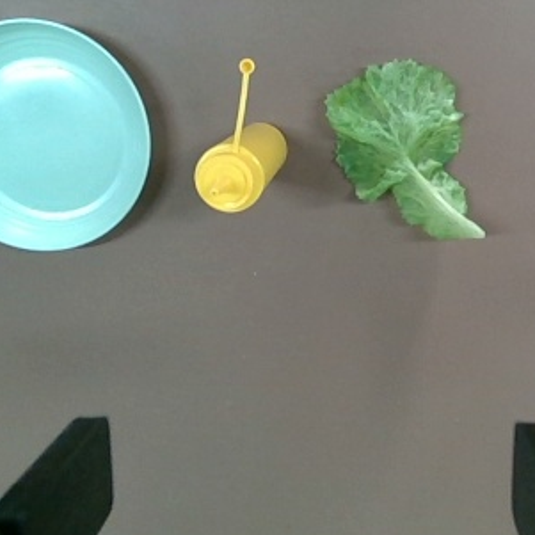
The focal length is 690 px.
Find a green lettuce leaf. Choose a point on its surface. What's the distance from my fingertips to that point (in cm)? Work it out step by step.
Where the fingertips would meet: at (318, 438), depth ≈ 16.4 cm
Green lettuce leaf: at (397, 121), depth ≈ 58.6 cm
Ahead = object depth − fingertip depth = 58.6 − 16.4 = 42.2 cm
Right of the fingertips ≈ 4.0 cm
Down from the fingertips ≈ -11.6 cm
Straight-line distance = √(ahead² + right² + down²) = √(42.2² + 4.0² + (-11.6)²) = 43.9 cm
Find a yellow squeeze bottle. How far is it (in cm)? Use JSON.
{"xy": [235, 171], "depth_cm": 45.9}
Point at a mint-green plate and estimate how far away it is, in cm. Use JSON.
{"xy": [32, 130], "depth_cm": 60.2}
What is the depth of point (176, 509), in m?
0.681
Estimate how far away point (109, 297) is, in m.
0.638
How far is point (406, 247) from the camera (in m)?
0.627
